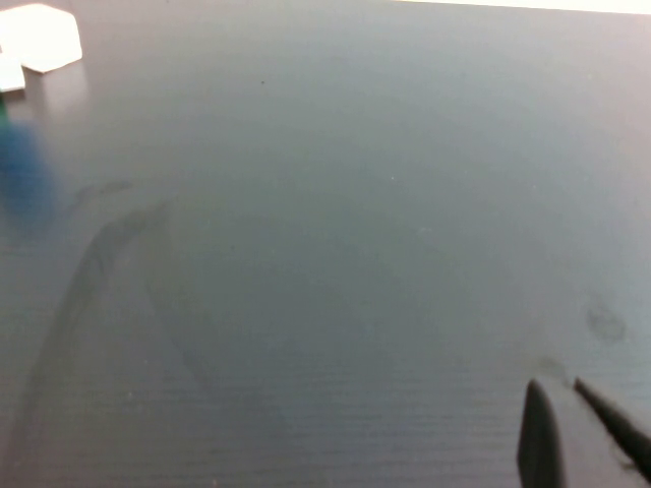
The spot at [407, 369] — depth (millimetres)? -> 188 millimetres.
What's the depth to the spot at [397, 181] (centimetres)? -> 26.4 centimetres.
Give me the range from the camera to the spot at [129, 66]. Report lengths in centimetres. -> 32.4 centimetres.
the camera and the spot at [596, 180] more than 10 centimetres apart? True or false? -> True.
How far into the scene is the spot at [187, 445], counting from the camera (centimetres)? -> 16.3 centimetres.
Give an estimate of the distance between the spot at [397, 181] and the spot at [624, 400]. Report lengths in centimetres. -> 12.2 centimetres.
